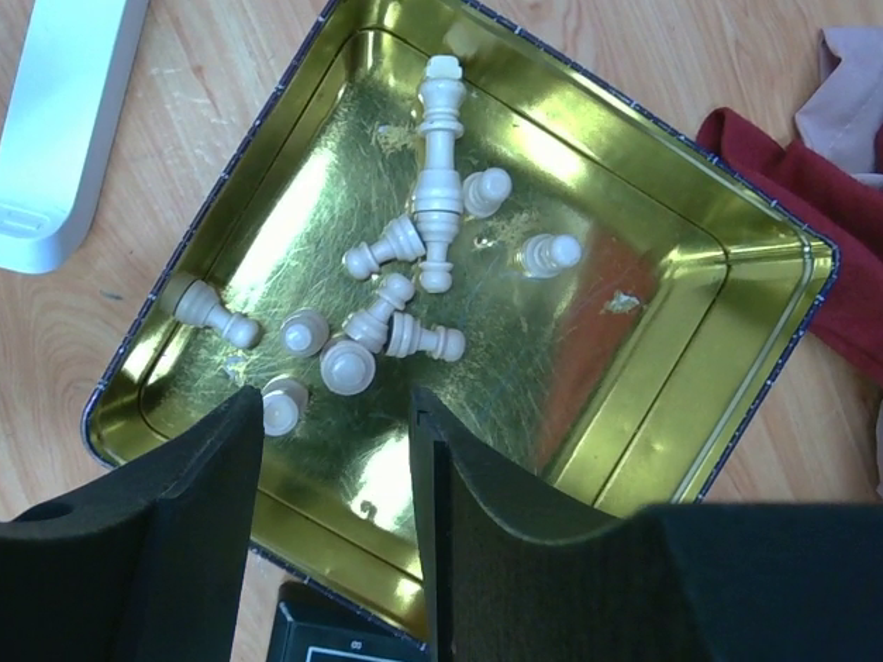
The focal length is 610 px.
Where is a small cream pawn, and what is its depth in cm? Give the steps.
Position in the image: (437, 341)
Endpoints: (392, 333), (465, 347)
Size in pixels = sqrt((465 - 392)^2 + (347 - 333)^2) = 74 px
Actual size ≈ 2.7 cm
Depth = focal length * actual size / size in pixels = 610 * 2.7 / 74 = 22.3 cm
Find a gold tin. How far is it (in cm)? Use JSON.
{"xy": [611, 376], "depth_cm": 22.9}
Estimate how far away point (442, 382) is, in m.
0.228
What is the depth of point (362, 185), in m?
0.223
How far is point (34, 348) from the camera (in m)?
0.224
